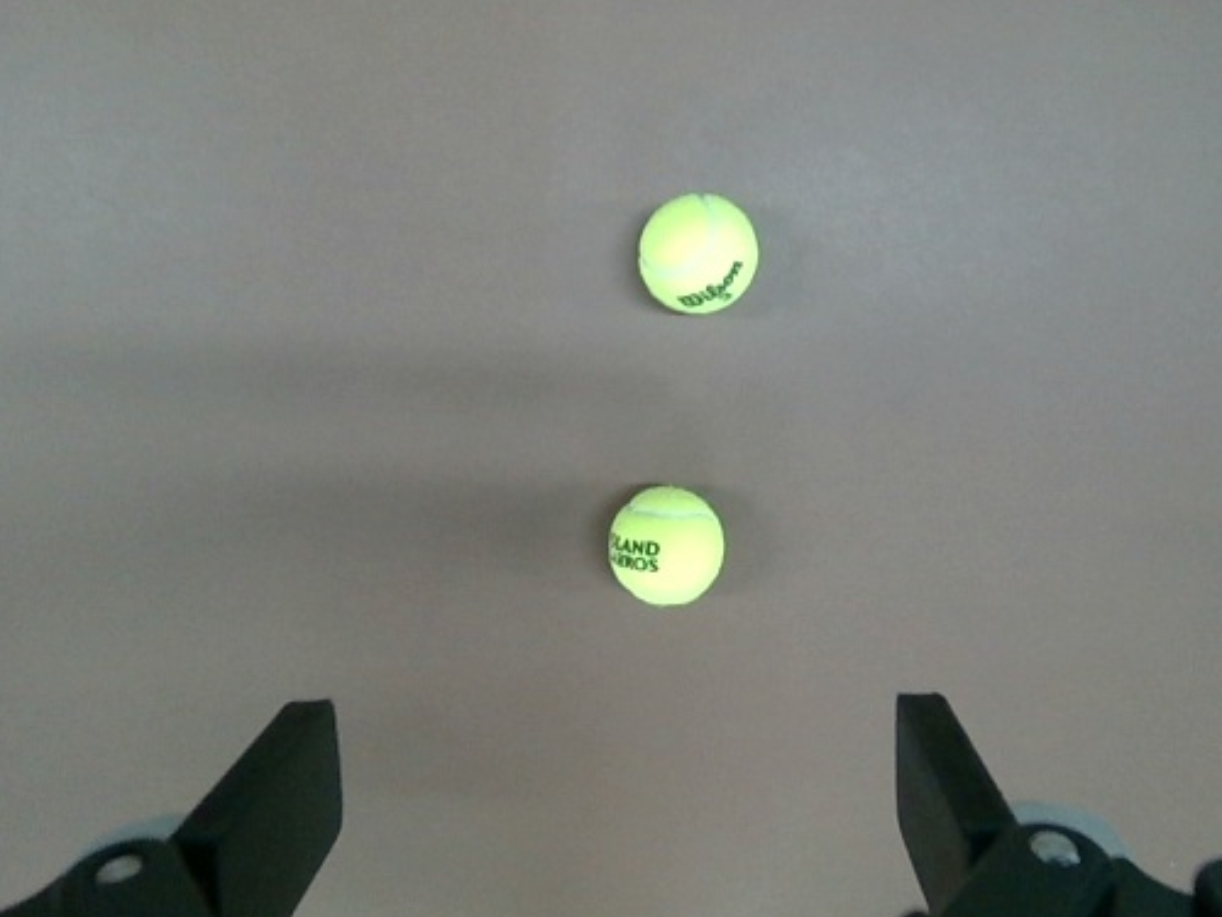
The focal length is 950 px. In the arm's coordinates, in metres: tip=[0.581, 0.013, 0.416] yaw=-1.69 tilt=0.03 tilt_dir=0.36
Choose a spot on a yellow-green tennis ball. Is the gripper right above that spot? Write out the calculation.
Yellow-green tennis ball: pixel (665, 534)
Spot straight below the gripper: (667, 406)
Gap right in the picture ≈ 0.000 m
Gap up in the picture ≈ -0.065 m
Picture right, in the arm's axes = (cos(yaw), sin(yaw)) = (cos(-1.69), sin(-1.69)) = (-0.119, -0.993)
Picture up, in the arm's axes = (-sin(yaw), cos(yaw)) = (0.993, -0.119)
Move = gap right · picture right + gap up · picture up = 0.000 · (-0.119, -0.993) + (-0.065) · (0.993, -0.119) = (-0.065, 0.008) m
Target = tip + move = (0.581, 0.013) + (-0.065, 0.008) = (0.516, 0.021) m
Distance to move = √((-0.065)² + 0.008²) = 0.065 m
Lined up (within 0.02 m)? 0.065 ≥ 0.02, so no
